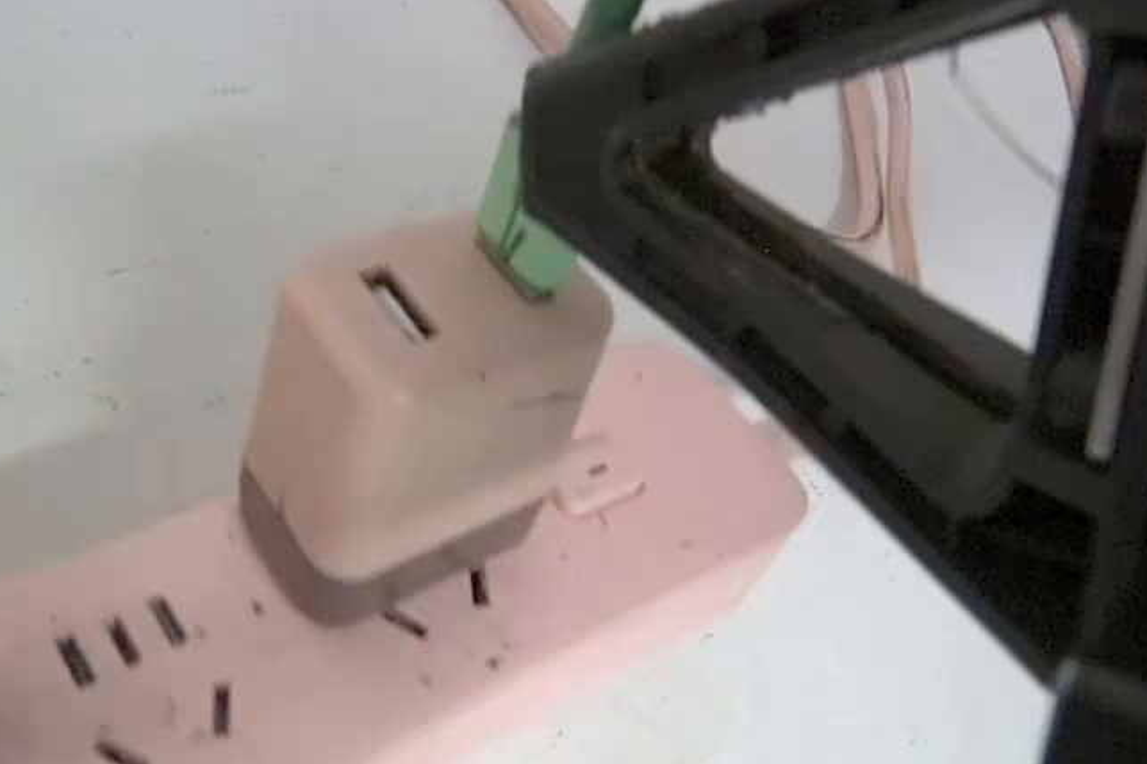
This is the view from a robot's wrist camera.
Test: the charger at <429, 373> width greater than 0.08 m? (Y/N)

N

Find the distance between the charger at <429, 373> and the camera.

about 0.155 m

